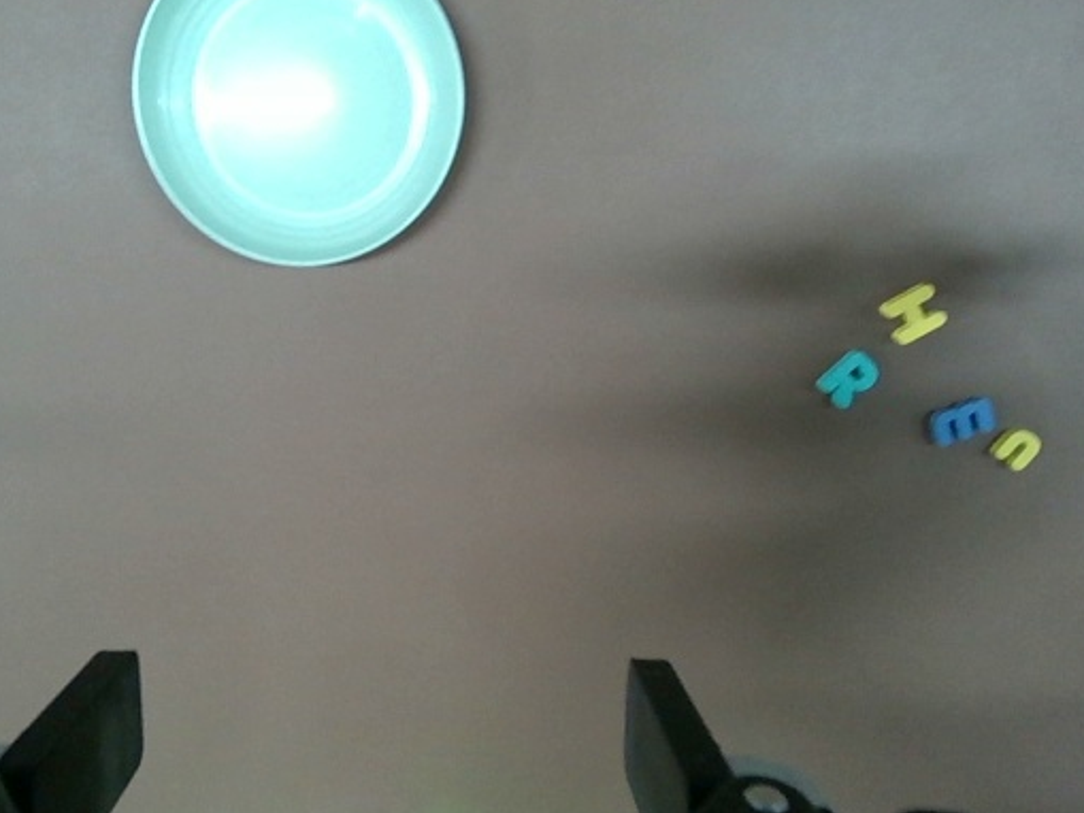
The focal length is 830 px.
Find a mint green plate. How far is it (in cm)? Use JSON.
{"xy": [299, 69], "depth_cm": 50.8}
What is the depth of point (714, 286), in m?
0.539
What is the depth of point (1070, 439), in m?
0.557
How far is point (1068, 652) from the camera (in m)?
0.598
